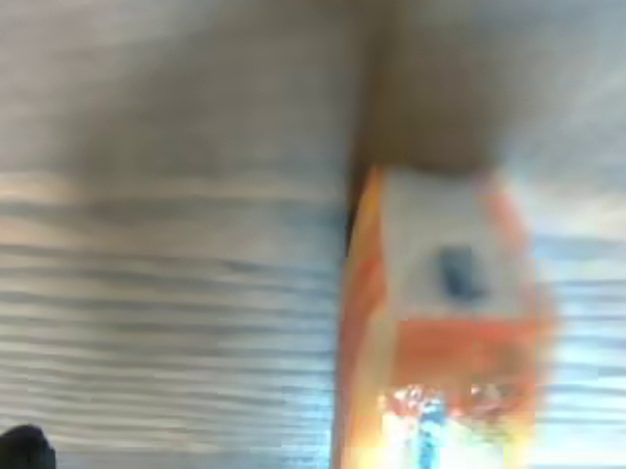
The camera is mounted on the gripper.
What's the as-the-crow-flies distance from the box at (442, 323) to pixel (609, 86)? 6.1 cm or so.
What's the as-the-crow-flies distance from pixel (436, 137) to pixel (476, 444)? 5.8 cm or so.
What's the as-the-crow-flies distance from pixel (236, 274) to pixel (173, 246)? 1.4 cm or so.
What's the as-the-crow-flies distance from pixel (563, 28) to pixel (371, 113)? 3.6 cm or so.
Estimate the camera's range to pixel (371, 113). Estimated at 11.7 cm.
